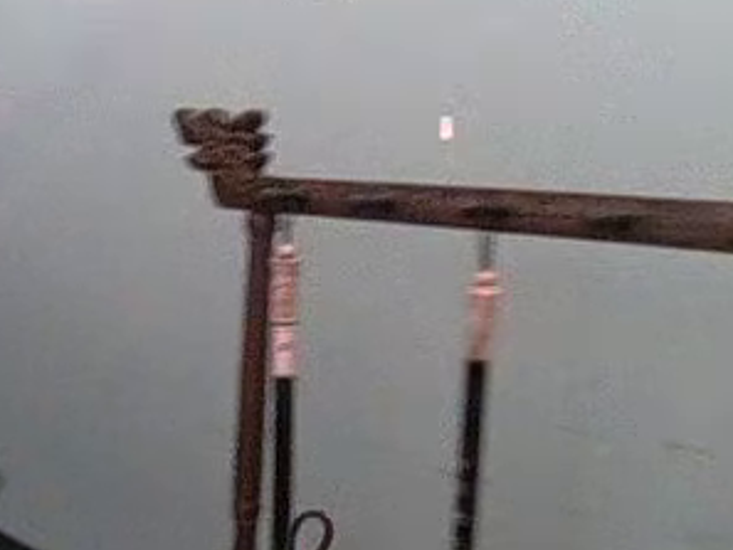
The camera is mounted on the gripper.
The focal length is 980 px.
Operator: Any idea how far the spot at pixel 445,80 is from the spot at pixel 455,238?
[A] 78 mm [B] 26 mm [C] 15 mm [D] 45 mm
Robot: [A] 78 mm
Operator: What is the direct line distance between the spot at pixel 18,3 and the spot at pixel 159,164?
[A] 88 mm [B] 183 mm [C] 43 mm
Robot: [B] 183 mm
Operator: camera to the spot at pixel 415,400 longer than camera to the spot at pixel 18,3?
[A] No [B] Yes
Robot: [A] No
